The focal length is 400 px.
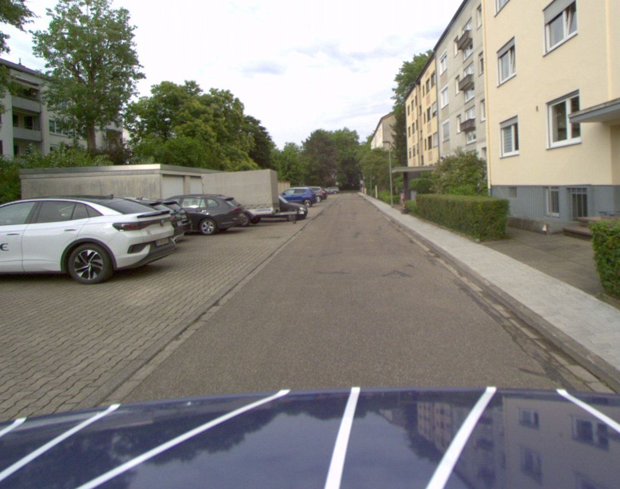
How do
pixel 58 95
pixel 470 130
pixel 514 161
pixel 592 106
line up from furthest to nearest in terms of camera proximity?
pixel 58 95 → pixel 470 130 → pixel 514 161 → pixel 592 106

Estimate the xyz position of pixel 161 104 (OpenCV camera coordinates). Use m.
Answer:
(-15.47, -15.09, 43.32)

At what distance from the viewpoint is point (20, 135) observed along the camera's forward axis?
38.0 m

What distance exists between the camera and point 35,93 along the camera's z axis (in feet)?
130

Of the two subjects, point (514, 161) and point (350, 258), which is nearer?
point (350, 258)

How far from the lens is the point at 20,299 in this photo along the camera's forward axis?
7.68 m

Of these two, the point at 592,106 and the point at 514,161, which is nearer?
the point at 592,106

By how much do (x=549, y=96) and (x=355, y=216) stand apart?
12362 millimetres

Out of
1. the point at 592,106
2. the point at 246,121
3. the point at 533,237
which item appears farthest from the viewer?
the point at 246,121

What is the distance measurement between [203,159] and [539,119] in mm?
30854

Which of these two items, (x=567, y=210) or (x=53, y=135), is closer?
(x=567, y=210)

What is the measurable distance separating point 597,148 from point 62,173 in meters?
19.1

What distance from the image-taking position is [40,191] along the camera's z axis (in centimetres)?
1791

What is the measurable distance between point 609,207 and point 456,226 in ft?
11.7

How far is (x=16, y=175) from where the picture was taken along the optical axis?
1887 cm

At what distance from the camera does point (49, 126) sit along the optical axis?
41.8 m

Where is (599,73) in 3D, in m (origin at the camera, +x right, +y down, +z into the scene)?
(6.69, -3.90, 8.06)

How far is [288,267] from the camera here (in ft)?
29.3

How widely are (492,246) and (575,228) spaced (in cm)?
202

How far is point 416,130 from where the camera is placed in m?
44.2

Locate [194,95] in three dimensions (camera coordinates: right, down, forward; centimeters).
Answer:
(-1243, -1649, 4406)

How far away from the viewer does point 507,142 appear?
1425cm

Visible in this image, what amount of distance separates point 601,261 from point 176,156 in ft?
108
